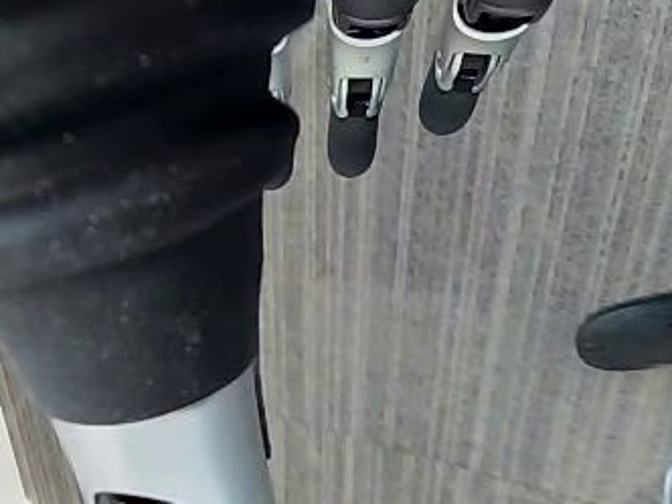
farther one between the surface at <573, 389> and the surface at <116, 430>: the surface at <573, 389>
measured depth of the surface at <1, 71>: 47 millimetres
the surface at <537, 385> → the surface at <573, 389> length: 34 millimetres
